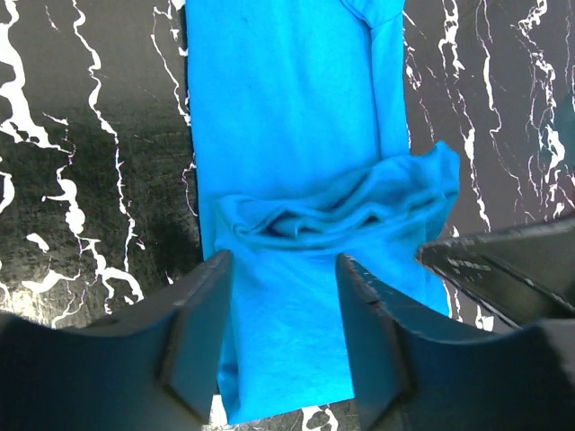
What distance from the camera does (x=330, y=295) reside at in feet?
0.71

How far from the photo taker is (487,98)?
312 millimetres

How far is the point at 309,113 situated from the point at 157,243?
12.1 centimetres

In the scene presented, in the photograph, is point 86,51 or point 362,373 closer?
point 362,373

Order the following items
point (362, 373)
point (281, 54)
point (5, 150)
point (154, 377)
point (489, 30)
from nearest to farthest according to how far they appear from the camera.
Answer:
point (154, 377) < point (362, 373) < point (5, 150) < point (281, 54) < point (489, 30)

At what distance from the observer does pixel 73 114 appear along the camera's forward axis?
0.18 m

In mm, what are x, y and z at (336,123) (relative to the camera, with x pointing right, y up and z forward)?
(31, 62, 228)

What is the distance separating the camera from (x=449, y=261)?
0.20m

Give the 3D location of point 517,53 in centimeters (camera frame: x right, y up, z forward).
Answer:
(21.9, 15.9, 33.2)

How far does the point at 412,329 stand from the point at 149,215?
16.3 centimetres

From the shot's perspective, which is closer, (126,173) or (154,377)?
(154,377)

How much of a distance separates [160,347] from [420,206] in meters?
0.20

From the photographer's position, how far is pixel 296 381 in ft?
0.65

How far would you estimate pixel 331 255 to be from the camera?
215 mm

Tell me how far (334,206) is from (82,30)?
0.17 metres

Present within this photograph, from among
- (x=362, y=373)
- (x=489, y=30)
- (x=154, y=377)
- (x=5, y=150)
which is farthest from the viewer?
(x=489, y=30)

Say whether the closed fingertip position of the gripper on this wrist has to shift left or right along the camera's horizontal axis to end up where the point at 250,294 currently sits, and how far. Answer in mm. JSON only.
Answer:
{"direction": "left", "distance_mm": 20}

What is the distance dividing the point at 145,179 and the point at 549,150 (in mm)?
374

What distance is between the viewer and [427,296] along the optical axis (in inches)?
9.30

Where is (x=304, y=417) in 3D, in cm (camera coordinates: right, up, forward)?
(1.0, -13.0, 22.7)

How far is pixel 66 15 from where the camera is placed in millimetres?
182

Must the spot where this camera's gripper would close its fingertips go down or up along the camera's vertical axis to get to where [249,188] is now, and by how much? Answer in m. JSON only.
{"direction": "up", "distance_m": 0.038}

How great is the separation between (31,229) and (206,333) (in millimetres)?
126

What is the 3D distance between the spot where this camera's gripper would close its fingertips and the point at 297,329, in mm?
72

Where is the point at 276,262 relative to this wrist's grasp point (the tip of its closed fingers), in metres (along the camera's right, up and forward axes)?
(-0.005, -0.006, 0.057)

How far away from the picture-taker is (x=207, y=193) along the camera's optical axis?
0.674ft

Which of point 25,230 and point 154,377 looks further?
point 25,230
